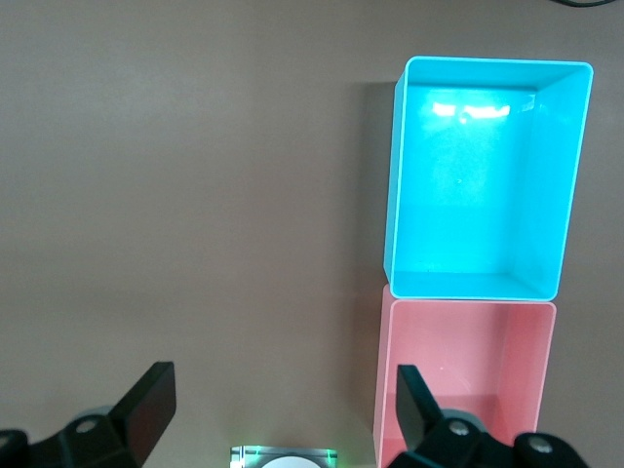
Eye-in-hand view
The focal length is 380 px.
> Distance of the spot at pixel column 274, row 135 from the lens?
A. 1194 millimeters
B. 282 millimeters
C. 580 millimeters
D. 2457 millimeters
C
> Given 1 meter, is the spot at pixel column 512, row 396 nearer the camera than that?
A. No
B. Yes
B
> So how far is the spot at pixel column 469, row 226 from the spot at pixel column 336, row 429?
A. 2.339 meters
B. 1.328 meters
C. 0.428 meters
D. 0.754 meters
C
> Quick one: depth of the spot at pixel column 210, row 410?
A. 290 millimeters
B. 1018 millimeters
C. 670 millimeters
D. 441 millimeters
C
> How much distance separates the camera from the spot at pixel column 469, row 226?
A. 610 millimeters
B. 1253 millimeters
A
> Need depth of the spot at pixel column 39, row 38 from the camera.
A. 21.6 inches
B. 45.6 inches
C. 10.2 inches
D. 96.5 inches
A
